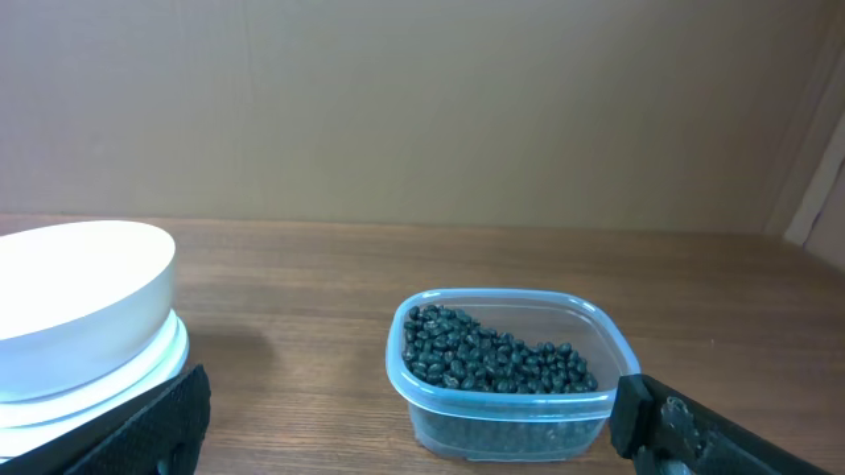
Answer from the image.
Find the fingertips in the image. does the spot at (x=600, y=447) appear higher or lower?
Lower.

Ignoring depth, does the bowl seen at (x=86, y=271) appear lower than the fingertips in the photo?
No.

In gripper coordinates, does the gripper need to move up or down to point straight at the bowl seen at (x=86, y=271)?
Down.

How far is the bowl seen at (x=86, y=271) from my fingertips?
Around 39.2 centimeters.

